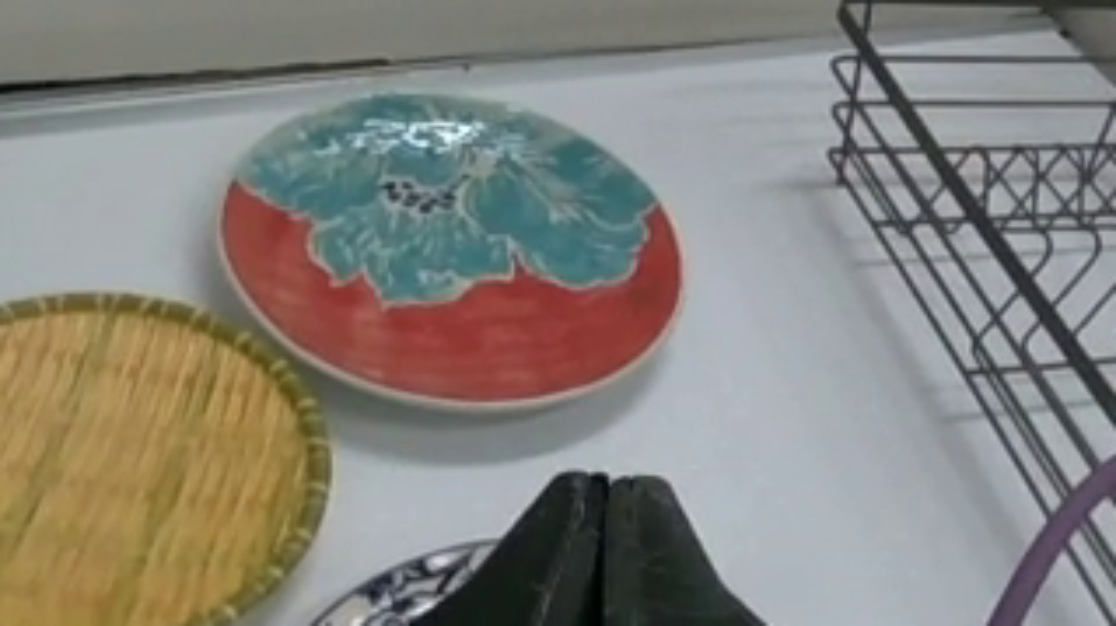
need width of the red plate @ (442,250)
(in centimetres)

20.9 cm.

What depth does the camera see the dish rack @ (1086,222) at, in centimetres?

80.9 cm.

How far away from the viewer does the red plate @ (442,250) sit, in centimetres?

64.8 cm.

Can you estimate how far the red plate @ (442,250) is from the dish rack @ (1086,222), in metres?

0.391 m.

